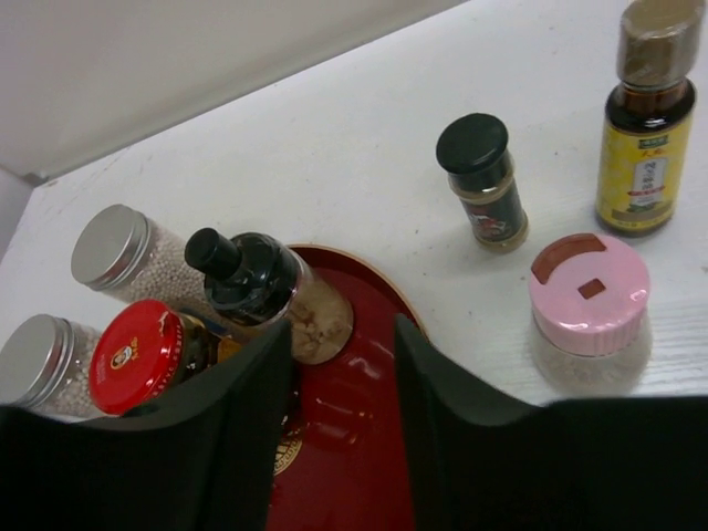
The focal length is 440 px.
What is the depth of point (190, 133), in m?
0.59
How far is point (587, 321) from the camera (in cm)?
17.5
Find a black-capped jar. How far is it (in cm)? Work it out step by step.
Position in the image: (472, 154)
Endpoints: (452, 191), (513, 177)
Size in pixels = √((513 − 452)² + (191 − 177)²) = 63 px
Actual size ≈ 3.6 cm
Distance from the camera = focal length × actual size / size in pixels = 440 × 3.6 / 63 = 25.1 cm
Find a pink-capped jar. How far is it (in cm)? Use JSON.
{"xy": [589, 279], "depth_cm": 18.2}
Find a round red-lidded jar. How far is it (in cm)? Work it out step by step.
Position in the image: (153, 347)
Endpoints: (89, 379), (198, 321)
Size in pixels = √((198 − 89)² + (379 − 321)²) = 123 px
Actual size ≈ 6.8 cm
Distance from the camera = focal length × actual size / size in pixels = 440 × 6.8 / 123 = 24.3 cm
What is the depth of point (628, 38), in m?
0.17
